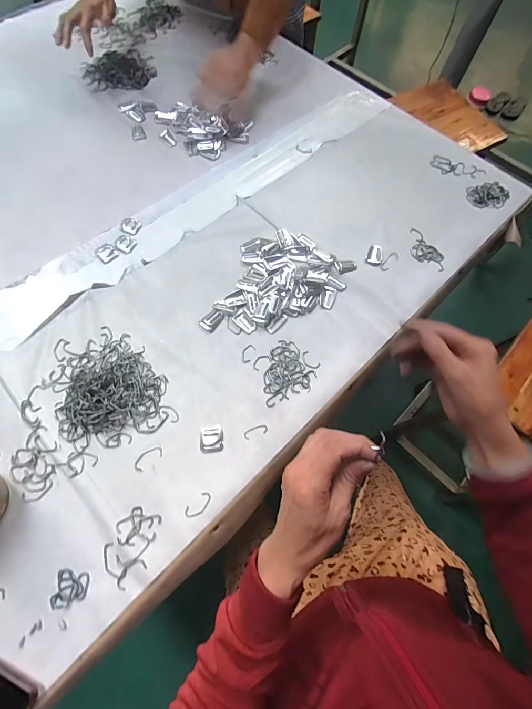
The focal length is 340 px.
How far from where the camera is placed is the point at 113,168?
0.673 m

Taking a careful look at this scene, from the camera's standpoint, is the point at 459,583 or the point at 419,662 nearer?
the point at 419,662

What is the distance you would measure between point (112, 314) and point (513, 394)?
2.586ft

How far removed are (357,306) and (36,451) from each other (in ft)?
1.720

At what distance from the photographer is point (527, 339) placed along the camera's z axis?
2.424 feet

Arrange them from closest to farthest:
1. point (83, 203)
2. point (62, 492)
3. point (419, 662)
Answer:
point (419, 662) → point (62, 492) → point (83, 203)

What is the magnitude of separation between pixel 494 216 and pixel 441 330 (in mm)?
464

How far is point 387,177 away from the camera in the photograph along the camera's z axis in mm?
663

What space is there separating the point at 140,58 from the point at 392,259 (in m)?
0.758

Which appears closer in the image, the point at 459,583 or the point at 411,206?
the point at 459,583

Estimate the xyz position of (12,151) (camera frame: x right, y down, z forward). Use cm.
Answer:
(-51.7, -41.4, 68.3)

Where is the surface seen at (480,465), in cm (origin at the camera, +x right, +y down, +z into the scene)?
(22.1, 11.4, 34.5)

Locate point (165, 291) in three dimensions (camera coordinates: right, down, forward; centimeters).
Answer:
(-16.8, -10.5, 56.2)

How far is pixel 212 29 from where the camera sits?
85.2cm

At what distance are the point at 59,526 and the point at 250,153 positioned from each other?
0.721m

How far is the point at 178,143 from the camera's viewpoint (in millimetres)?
689

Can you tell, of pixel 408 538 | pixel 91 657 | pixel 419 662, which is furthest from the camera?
pixel 408 538

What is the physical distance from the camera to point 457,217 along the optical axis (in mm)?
640

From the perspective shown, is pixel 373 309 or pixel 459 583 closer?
pixel 459 583

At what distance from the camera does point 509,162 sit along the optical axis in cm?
138.3

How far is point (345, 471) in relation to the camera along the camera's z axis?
27.9cm

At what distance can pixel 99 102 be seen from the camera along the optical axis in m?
0.737

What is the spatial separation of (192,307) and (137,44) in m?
0.753
